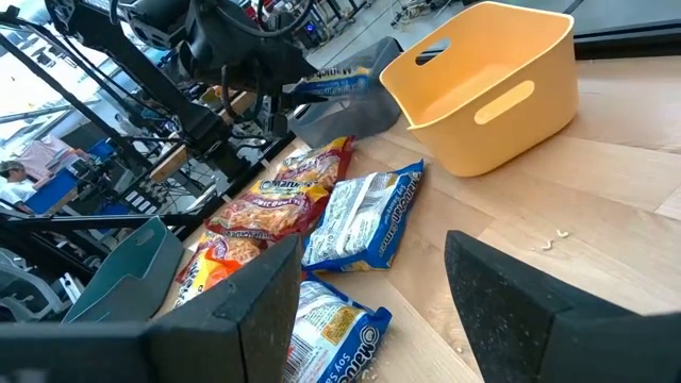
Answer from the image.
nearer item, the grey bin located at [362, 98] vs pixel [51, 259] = grey bin located at [362, 98]
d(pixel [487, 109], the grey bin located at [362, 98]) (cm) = 23
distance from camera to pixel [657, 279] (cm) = 17
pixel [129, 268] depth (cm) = 68
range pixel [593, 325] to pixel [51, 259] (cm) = 91
